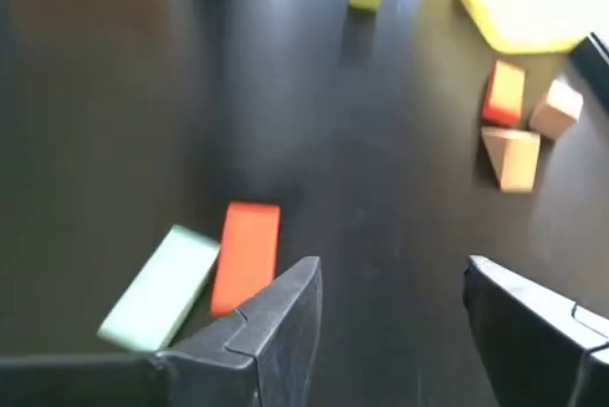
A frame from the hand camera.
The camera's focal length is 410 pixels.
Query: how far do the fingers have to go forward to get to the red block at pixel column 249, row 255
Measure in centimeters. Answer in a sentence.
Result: The axial distance from the jaws to the red block at pixel column 249, row 255 is 10.4cm.
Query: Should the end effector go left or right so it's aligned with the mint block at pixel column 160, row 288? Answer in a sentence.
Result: Relative to the gripper, the mint block at pixel column 160, row 288 is on the left.
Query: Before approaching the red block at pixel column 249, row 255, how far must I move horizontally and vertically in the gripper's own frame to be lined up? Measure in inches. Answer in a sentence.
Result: To line the gripper up with the red block at pixel column 249, row 255 in its own frame, it should move 2.8in left and 2.0in down.
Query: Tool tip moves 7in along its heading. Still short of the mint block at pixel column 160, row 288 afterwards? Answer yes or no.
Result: no
